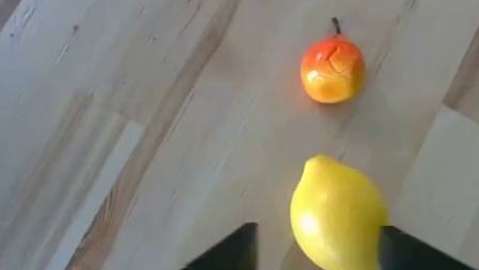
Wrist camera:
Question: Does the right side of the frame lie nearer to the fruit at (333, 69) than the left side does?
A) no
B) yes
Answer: B

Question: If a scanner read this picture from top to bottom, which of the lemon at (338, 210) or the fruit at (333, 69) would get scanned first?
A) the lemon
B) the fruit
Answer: B

